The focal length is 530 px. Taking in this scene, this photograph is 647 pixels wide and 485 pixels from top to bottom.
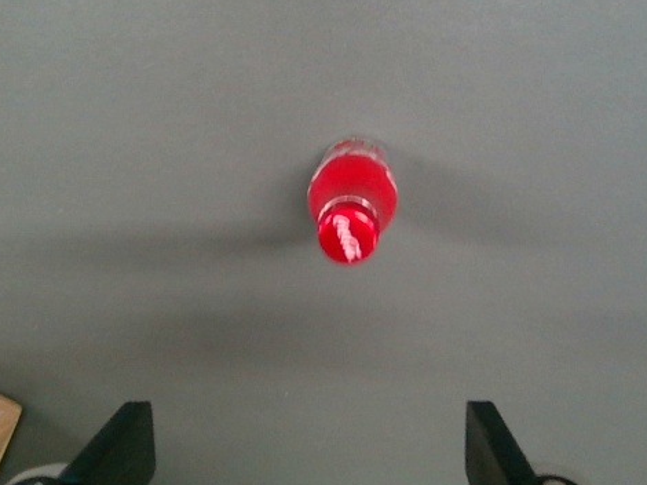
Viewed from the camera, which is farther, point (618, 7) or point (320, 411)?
point (320, 411)

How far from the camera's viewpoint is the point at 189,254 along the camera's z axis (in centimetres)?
43.8

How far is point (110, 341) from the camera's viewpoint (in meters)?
0.465

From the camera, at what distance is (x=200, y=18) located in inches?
15.14

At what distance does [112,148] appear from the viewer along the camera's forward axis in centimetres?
41.6

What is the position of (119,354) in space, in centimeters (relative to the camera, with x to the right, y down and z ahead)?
(-17.8, 9.8, 46.9)

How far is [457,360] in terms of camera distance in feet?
1.480

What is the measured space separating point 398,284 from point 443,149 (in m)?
0.115

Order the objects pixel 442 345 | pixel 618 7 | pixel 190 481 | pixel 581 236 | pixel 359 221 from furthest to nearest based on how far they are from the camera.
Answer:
1. pixel 190 481
2. pixel 442 345
3. pixel 581 236
4. pixel 618 7
5. pixel 359 221

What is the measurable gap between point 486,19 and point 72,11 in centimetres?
30.3

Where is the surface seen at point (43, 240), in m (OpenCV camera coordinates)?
(-0.231, -0.002, 0.442)

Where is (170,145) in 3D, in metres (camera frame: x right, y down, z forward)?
(-0.119, -0.076, 0.413)

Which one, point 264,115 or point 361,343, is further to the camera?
point 361,343

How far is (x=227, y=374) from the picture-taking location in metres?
0.467

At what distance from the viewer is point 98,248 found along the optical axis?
17.37 inches

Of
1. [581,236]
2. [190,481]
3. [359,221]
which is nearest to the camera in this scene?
[359,221]

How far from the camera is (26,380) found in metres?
0.482

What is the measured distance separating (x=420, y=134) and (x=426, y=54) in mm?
58

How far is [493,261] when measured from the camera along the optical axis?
0.424m

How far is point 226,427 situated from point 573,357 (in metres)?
0.309

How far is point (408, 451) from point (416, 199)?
232mm

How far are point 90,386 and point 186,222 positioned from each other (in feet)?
0.597
